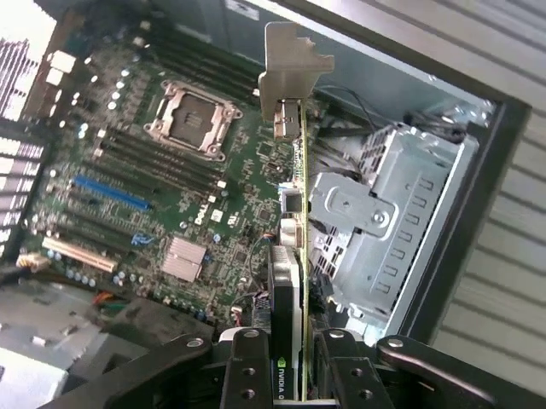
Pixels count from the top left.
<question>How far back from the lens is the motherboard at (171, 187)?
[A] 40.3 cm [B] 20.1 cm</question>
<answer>[A]</answer>
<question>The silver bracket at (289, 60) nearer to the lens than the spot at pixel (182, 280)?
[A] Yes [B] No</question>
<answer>[A]</answer>
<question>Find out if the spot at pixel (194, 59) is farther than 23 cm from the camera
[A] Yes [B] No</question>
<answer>[A]</answer>
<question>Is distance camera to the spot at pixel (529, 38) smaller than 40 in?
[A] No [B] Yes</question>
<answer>[B]</answer>
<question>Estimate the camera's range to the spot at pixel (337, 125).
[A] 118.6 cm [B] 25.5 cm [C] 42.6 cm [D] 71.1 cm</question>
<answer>[C]</answer>
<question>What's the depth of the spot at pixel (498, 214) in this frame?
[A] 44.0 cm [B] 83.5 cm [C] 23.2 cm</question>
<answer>[A]</answer>
